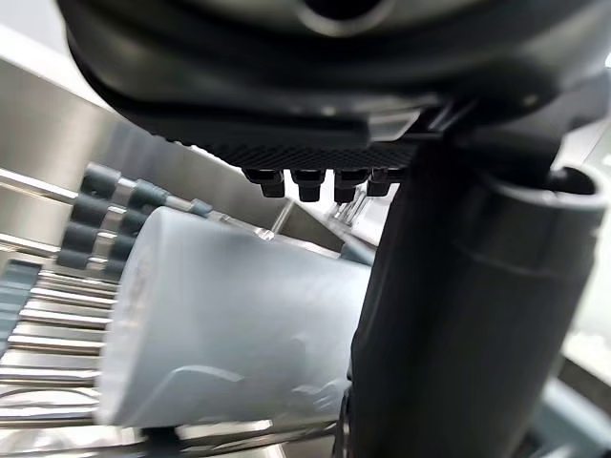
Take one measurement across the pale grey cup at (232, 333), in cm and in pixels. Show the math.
Physical size ≈ 8.0 cm
Opposite edges: (209, 422), (258, 238)
Apparent size = √((258 - 209)² + (422 - 238)²) = 190 px
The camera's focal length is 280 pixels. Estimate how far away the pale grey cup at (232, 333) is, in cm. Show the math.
Distance from the camera = focal length × physical size / apparent size = 280 × 8.0 / 190 = 11.8 cm
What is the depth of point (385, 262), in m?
0.07
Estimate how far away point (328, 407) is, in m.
0.14
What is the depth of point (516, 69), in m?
0.04
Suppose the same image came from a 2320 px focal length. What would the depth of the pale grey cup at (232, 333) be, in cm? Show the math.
Distance from the camera = focal length × physical size / apparent size = 2320 × 8.0 / 190 = 97.7 cm
